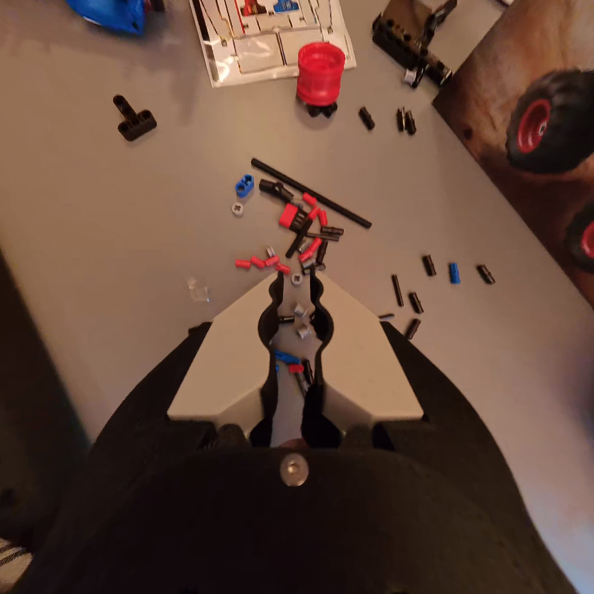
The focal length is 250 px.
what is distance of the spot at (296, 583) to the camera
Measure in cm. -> about 3.7 centimeters
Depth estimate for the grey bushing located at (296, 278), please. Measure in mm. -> about 175 millimeters
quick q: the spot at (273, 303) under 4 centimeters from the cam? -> no
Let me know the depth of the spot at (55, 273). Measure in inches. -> about 6.1 inches
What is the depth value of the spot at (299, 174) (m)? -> about 0.178 meters
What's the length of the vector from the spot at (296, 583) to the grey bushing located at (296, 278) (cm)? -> about 14.9 centimeters
